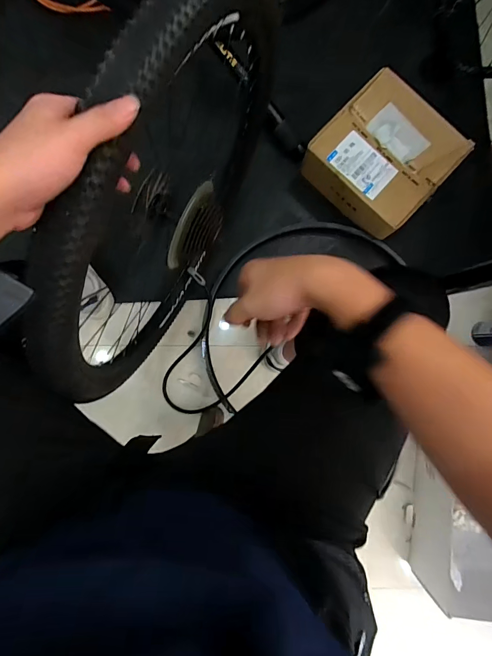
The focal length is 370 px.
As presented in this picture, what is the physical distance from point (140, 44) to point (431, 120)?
799mm

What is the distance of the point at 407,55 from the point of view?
103.0 cm

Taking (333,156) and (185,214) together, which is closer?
(185,214)

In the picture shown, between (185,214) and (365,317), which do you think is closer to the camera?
(365,317)

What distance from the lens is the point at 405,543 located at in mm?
939

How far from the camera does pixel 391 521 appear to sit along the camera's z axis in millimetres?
979

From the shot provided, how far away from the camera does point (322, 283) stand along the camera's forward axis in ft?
0.974

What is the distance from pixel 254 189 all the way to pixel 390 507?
35.62 inches

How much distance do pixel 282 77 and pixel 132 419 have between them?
1019 mm

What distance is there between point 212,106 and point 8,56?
593mm

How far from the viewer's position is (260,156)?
930mm

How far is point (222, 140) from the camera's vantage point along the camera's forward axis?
1.019 meters

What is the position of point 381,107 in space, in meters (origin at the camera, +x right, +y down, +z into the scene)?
(0.312, -0.507, 0.856)

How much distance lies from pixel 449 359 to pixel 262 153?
82.4cm

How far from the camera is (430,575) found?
83.5 cm

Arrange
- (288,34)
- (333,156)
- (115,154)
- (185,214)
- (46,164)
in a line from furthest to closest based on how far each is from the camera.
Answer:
1. (288,34)
2. (333,156)
3. (185,214)
4. (115,154)
5. (46,164)

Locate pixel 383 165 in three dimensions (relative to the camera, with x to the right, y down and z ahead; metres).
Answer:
(0.316, -0.372, 0.853)

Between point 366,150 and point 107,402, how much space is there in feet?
2.775

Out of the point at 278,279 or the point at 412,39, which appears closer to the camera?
the point at 278,279

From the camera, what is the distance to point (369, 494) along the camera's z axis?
429mm

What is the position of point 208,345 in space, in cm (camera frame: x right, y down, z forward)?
(-9.4, 4.5, 92.7)

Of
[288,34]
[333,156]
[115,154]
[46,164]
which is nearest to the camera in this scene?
[46,164]

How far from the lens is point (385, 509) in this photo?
997 mm
